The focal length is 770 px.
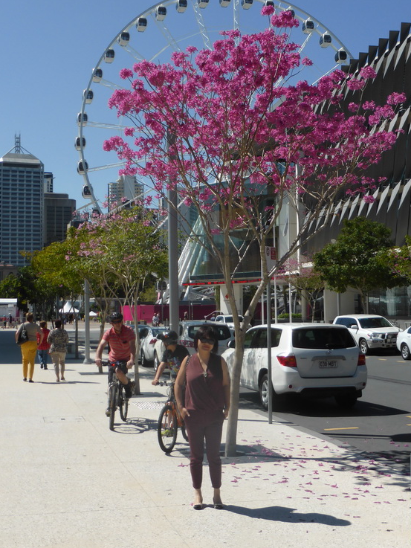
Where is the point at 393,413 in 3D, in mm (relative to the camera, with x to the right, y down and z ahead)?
(3293, 2445, 13535)

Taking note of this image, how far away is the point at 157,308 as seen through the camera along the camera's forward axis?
5987 centimetres

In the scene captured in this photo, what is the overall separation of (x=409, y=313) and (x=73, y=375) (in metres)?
29.6

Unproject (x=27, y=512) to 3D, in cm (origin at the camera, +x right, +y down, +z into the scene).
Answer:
(-152, 203, 665)

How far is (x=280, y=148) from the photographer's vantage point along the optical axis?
35.8ft

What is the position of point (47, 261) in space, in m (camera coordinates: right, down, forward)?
(-6.77, -0.54, 32.96)

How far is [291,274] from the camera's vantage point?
5596 centimetres

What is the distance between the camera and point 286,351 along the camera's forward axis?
13.5 meters

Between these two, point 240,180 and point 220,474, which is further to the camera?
point 240,180

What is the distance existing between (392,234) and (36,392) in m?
34.0

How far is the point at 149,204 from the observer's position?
1910 cm

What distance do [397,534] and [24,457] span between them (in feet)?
15.6

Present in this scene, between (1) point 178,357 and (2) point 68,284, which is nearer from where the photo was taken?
(1) point 178,357

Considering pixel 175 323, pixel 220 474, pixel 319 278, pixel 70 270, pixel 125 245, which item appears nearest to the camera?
pixel 220 474

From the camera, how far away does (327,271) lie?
4072 cm

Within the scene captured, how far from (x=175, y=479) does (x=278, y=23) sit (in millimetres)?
6071

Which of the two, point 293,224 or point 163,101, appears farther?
point 293,224

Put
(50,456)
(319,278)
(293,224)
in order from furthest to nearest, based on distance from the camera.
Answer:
(293,224) → (319,278) → (50,456)

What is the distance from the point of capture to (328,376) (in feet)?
44.3

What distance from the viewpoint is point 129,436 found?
10.7 metres

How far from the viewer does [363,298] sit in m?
41.7

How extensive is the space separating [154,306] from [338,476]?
53.2 m

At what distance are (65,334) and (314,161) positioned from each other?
10.6m
